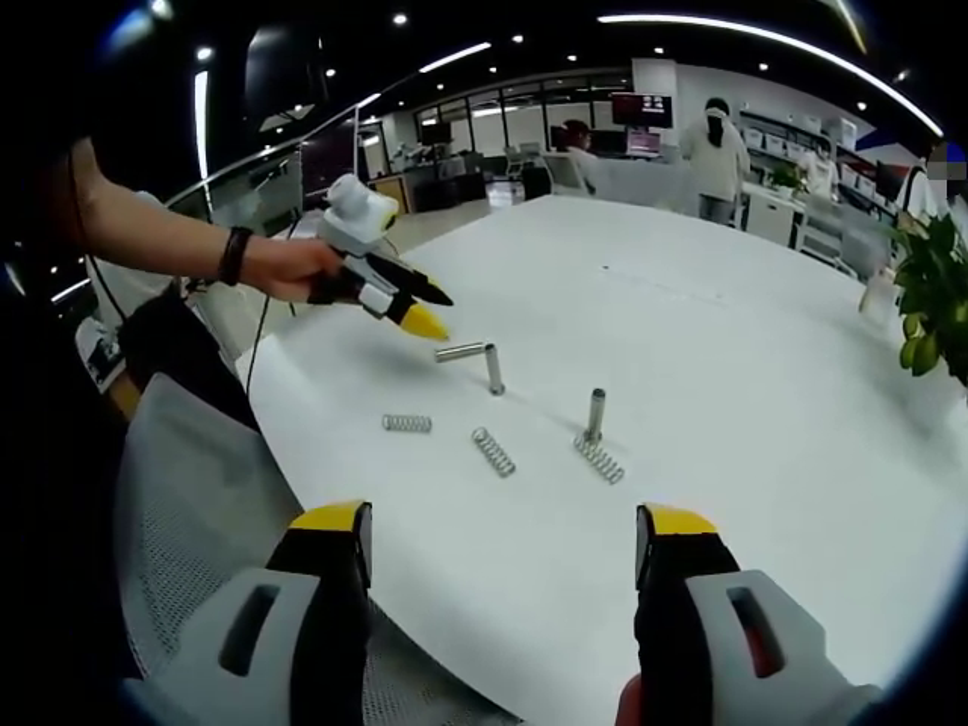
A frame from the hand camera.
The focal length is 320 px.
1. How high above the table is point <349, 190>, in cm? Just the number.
22.1
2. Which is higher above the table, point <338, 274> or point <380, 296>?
point <338, 274>
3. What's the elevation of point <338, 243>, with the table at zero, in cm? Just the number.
17.2
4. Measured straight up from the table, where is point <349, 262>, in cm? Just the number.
15.1
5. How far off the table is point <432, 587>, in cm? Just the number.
0.0
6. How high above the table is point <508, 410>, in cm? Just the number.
0.0
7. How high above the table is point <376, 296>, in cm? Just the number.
11.6
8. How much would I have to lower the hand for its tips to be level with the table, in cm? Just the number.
11.0
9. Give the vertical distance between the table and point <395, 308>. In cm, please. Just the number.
10.1
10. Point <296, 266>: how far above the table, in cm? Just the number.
16.6
